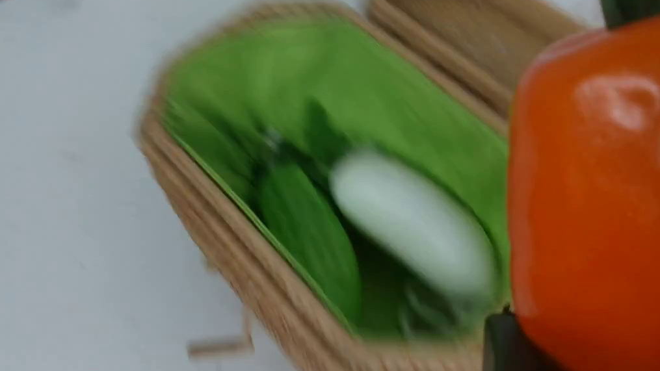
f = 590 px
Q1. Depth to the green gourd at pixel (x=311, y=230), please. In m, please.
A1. Approx. 0.386 meters

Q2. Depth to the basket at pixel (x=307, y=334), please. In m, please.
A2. Approx. 0.285 meters

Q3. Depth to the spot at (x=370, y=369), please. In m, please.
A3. Approx. 0.266 meters

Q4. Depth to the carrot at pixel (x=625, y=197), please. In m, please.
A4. Approx. 0.081 meters

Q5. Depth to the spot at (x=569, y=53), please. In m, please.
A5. Approx. 0.087 meters

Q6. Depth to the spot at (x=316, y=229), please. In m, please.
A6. Approx. 0.387 meters

